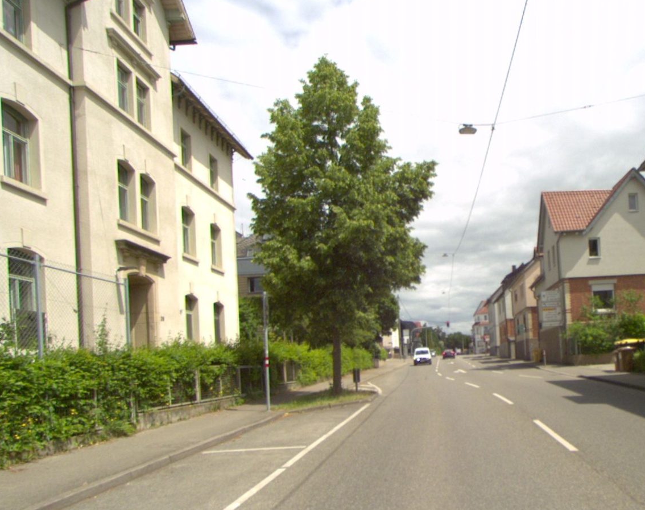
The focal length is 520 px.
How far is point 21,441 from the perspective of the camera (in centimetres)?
841

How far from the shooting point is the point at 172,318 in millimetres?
21443

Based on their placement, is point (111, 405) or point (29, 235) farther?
point (29, 235)

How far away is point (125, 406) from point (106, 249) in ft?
26.9

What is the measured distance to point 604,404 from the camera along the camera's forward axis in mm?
10989

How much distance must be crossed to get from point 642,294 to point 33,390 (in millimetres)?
28685

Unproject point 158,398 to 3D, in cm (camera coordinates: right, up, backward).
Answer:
(-343, -319, -1206)

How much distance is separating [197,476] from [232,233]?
2206cm

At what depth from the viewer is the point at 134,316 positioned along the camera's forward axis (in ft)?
67.3

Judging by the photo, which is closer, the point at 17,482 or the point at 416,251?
the point at 17,482

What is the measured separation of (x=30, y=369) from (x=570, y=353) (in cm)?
2717

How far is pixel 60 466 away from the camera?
865 centimetres

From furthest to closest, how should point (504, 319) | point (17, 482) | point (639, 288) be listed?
point (504, 319) > point (639, 288) > point (17, 482)

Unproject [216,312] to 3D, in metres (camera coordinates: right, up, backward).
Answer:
(-4.76, -2.91, -26.83)

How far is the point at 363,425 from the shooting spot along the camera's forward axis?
11.3 metres

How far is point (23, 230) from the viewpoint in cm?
1582

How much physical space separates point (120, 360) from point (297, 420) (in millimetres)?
4399

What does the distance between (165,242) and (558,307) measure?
21.9 m

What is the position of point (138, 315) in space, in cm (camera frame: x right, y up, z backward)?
(-627, -232, -2048)

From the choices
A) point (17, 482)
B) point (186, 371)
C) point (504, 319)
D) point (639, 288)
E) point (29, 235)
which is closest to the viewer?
point (17, 482)

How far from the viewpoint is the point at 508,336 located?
58.3 meters

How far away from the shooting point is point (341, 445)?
904 centimetres

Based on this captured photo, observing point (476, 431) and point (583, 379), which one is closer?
point (476, 431)
